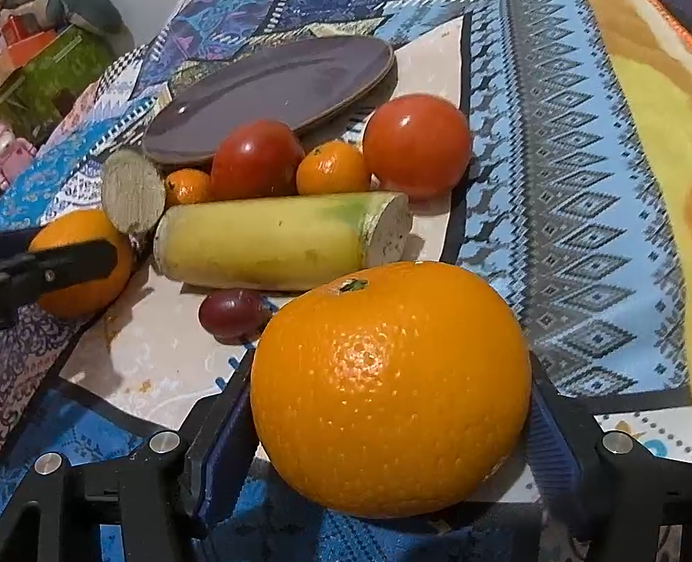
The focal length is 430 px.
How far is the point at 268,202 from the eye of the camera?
0.547 feet

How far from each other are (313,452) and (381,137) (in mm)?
131

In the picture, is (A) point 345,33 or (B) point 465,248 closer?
(B) point 465,248

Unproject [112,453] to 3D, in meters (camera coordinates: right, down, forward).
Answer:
(-0.092, 0.068, 0.139)

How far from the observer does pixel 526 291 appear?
0.448ft

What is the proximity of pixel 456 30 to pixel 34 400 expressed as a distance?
32.9cm

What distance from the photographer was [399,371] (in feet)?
0.262

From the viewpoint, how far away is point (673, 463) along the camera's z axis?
2.44 inches

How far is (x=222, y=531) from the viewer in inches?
4.33

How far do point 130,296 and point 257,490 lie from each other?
0.128m

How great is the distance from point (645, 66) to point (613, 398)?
18.6 centimetres

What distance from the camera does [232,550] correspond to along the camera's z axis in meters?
0.105

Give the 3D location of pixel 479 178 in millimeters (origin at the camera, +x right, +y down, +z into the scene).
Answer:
(58, -45, 177)

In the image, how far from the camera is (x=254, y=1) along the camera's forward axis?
45.6cm

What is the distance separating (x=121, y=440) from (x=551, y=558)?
0.496 ft

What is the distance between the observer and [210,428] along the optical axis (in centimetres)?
8.4

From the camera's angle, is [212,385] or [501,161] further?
[501,161]

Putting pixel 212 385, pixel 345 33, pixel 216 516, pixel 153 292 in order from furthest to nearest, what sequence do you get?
1. pixel 345 33
2. pixel 153 292
3. pixel 212 385
4. pixel 216 516

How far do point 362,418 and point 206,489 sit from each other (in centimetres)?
3.3

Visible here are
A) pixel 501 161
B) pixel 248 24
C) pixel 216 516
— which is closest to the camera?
pixel 216 516

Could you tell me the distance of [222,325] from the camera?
0.158 meters

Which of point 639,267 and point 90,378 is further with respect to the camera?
point 90,378

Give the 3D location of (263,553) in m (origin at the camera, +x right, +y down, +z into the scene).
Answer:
(-0.026, 0.079, 0.103)
